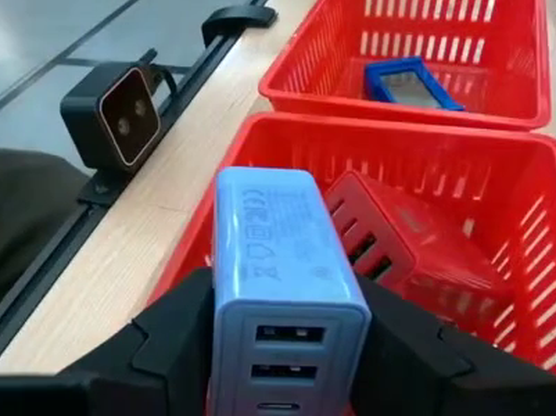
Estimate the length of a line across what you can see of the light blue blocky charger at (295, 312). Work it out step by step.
Real size ≈ 2.7 cm
Edges: (214, 310), (371, 315)
Size in the image = √((371 - 214)² + (315 - 310)²) = 157 px
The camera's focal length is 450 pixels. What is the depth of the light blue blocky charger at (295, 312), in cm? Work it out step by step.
Distance from the camera = focal length × real size / size in the image = 450 × 2.7 / 157 = 7.7 cm
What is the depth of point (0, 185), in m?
0.52
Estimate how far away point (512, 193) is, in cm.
16.1
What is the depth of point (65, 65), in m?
2.22
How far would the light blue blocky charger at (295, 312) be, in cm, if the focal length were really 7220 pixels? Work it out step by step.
Distance from the camera = focal length × real size / size in the image = 7220 × 2.7 / 157 = 124.2 cm
